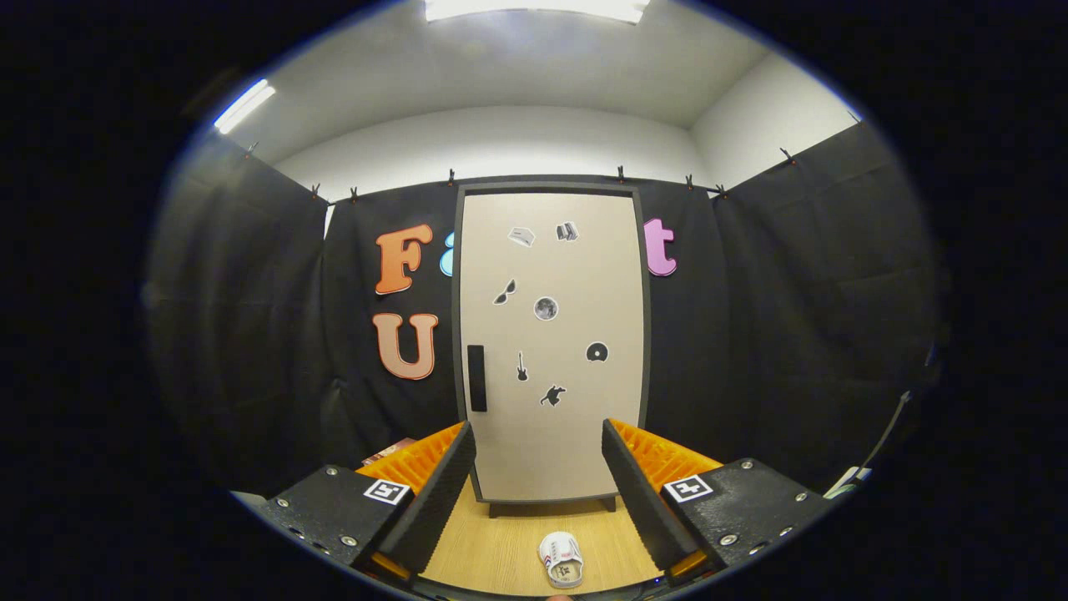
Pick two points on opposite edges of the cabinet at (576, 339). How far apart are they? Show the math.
Actual size ≈ 36.7 cm
Edge pixels: (456, 341), (648, 338)
Size in pixels = √((648 − 456)² + (341 − 338)²) = 192 px
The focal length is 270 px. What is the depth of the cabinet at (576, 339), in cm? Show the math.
Distance = focal length × actual size / size in pixels = 270 × 36.7 / 192 = 51.6 cm
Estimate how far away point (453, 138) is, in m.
1.387
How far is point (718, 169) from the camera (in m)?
1.386
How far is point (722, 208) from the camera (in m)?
1.047
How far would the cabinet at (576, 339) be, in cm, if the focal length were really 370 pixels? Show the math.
Distance = focal length × actual size / size in pixels = 370 × 36.7 / 192 = 70.7 cm
